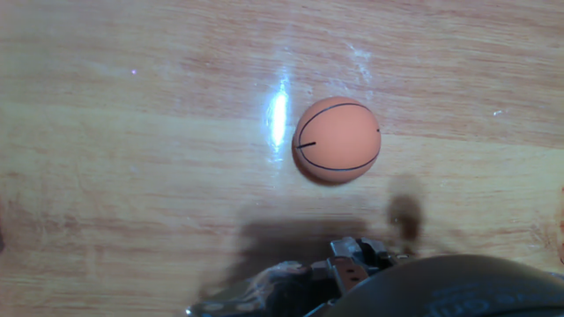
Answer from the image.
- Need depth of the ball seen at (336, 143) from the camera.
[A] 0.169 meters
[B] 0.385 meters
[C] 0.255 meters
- C
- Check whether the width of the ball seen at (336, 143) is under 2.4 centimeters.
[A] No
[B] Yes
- A
